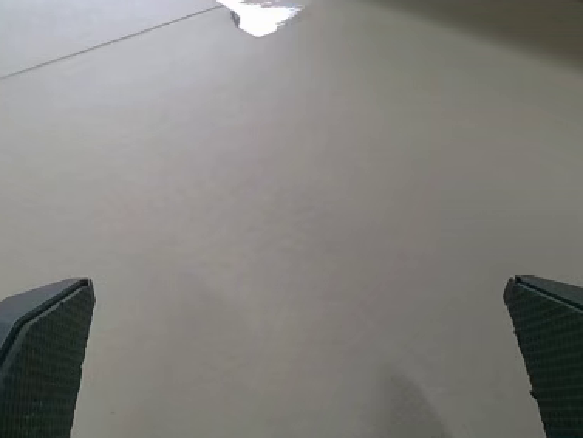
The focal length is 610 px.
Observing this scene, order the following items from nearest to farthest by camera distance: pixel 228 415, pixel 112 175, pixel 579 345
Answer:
pixel 579 345 → pixel 228 415 → pixel 112 175

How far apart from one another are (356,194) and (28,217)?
0.309 feet

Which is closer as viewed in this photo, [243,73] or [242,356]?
[242,356]

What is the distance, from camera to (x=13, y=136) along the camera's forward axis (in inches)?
7.80

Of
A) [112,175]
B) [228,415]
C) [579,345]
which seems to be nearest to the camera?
[579,345]

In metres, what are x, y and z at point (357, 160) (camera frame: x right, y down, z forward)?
(0.019, -0.017, 0.182)

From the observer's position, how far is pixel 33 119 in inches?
8.01

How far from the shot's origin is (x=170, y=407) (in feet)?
0.410

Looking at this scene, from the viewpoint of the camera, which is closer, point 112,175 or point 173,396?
point 173,396

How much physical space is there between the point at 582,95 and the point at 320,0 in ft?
0.347

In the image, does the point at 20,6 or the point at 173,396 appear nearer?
the point at 173,396

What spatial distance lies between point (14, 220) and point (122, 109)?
56 mm

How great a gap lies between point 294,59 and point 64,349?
0.160 meters

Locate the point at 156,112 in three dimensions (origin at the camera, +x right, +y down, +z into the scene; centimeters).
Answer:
(-4.5, -3.6, 20.3)

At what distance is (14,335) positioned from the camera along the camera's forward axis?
70mm

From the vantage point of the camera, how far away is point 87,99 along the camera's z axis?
20.9 cm

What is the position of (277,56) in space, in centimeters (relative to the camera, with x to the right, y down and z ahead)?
(-0.5, -5.8, 22.4)

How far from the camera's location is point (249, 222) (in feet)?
0.547

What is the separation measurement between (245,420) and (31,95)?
150mm

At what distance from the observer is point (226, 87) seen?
211mm

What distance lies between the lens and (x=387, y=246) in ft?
0.516

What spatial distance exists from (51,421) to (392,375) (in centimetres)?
7.6

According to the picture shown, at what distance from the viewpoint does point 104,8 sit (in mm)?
252
